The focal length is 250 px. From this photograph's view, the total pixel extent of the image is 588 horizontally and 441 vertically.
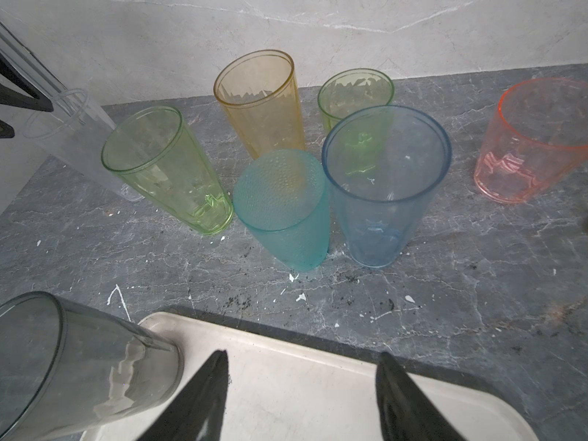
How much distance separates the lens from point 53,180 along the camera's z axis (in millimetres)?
492

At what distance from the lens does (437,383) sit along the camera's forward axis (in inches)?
7.87

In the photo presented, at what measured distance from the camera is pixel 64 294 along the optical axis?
35.2 cm

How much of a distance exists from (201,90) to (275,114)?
37.8 centimetres

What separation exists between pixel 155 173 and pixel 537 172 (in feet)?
1.14

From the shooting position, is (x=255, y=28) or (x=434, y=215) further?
(x=255, y=28)

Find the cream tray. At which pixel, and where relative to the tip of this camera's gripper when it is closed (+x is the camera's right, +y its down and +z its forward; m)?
[307, 400], offset (0.011, 0.102, 0.128)

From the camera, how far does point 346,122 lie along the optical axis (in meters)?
0.18

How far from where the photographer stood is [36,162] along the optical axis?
1.937 feet

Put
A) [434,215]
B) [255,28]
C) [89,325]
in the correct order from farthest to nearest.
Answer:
1. [255,28]
2. [434,215]
3. [89,325]

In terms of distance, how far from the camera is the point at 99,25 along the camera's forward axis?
0.46 meters

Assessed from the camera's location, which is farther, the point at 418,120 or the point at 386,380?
the point at 418,120

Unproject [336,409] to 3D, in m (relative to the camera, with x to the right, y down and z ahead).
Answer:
(0.038, 0.155, 0.214)

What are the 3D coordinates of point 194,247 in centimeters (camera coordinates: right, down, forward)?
(-13.4, 3.4, 33.7)

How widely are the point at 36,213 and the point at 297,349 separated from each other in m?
0.53

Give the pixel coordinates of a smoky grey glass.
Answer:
(59,363)

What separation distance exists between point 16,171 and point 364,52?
762 mm

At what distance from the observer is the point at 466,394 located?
19.3 cm

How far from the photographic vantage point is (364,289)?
0.851ft
